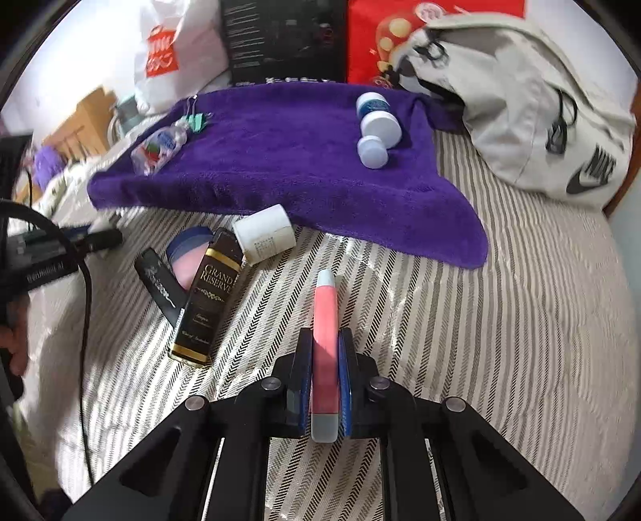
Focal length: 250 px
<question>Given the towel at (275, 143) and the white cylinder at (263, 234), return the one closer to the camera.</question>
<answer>white cylinder</answer>
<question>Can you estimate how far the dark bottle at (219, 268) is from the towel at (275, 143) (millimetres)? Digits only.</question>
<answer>155</answer>
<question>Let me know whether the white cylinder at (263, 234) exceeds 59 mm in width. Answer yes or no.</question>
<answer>no</answer>
